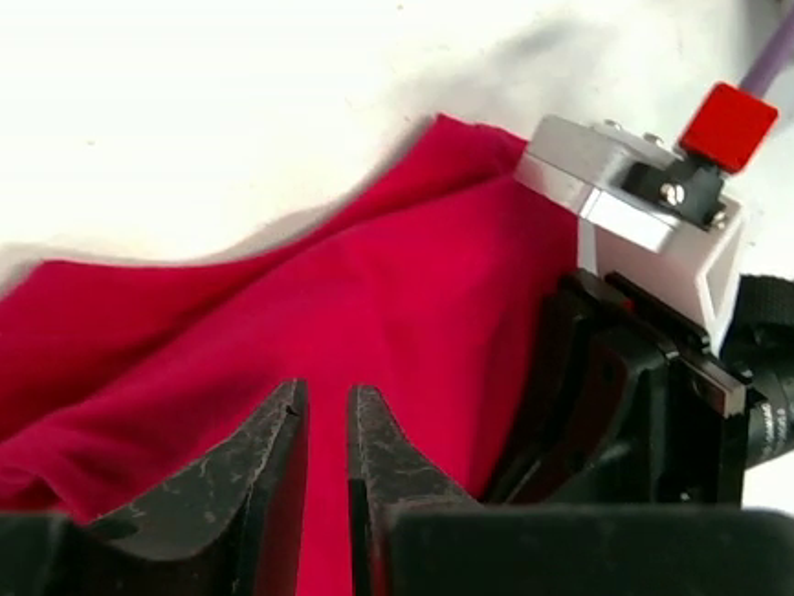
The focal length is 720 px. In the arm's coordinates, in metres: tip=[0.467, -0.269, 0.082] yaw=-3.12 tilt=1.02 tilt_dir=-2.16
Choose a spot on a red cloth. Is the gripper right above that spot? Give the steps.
Red cloth: at (103, 375)
Going straight down, the gripper lands at: (227, 374)
Offset right in the image ~ -0.025 m
Offset up in the image ~ 0.001 m
Image right, in the arm's axes = (cos(yaw), sin(yaw)) = (cos(-3.12), sin(-3.12)) = (-1.000, -0.022)
Image up, in the arm's axes = (-sin(yaw), cos(yaw)) = (0.022, -1.000)
Move = offset right * image right + offset up * image up = -0.025 * (-1.000, -0.022) + 0.001 * (0.022, -1.000) = (0.025, 0.000) m
Goal = tip + move = (0.467, -0.269) + (0.025, 0.000) = (0.492, -0.269) m
Length of the move = sqrt(0.025**2 + 0.000**2) = 0.025 m
Lined up (within 0.02 m)? 0.025 >= 0.02, so no
